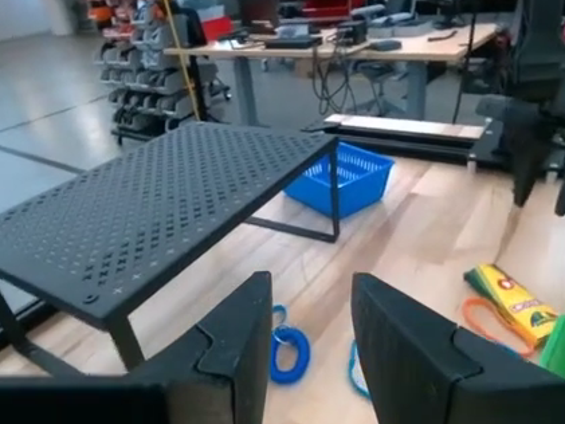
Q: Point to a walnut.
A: This image doesn't seem to have a walnut in it.
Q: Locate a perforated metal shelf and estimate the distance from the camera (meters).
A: (x=157, y=209), 0.367 m
